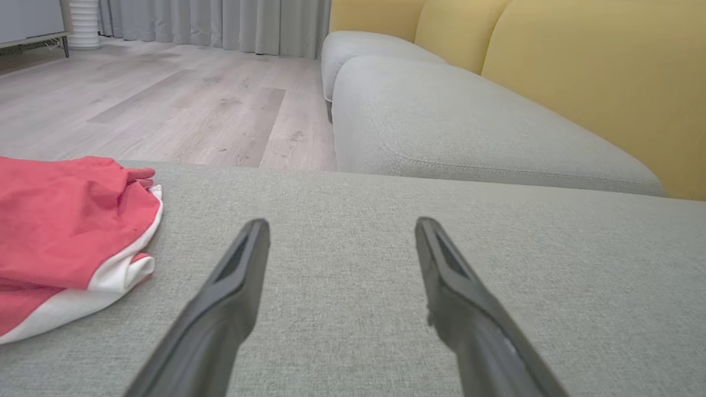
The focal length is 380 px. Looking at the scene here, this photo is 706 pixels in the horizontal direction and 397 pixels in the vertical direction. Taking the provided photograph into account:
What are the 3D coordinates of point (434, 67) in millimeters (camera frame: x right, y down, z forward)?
(290, -470, 1355)

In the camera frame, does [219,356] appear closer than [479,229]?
Yes

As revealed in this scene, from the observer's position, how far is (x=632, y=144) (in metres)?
0.822

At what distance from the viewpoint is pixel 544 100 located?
1163mm

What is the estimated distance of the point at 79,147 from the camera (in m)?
1.225

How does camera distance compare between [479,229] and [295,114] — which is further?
[295,114]

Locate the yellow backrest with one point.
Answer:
(653, 76)

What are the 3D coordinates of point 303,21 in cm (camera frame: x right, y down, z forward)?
(-45.7, -162.1, 341.1)

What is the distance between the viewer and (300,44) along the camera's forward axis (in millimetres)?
3501

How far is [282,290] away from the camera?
236 millimetres

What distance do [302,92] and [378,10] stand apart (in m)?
0.887

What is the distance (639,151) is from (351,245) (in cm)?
81.4

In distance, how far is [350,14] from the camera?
2.634m

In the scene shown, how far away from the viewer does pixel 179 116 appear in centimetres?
162.0

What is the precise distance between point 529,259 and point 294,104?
1887mm

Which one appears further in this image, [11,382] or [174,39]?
[174,39]

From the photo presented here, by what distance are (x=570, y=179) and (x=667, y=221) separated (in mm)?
242

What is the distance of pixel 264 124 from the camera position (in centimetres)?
167.5
